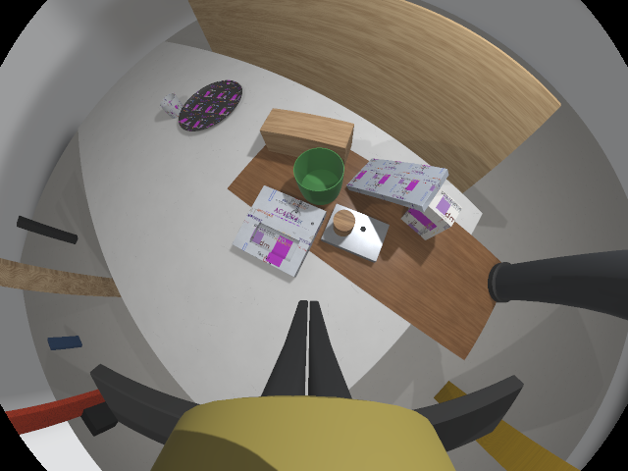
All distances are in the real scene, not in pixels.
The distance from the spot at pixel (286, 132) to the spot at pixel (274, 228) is 18.3 centimetres.
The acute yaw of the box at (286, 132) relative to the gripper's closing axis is 18°.
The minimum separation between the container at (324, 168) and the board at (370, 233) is 1.1 centimetres.
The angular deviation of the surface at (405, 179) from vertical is 48°.
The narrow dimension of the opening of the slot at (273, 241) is 4.2 centimetres.
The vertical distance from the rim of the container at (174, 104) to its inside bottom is 5.8 centimetres.
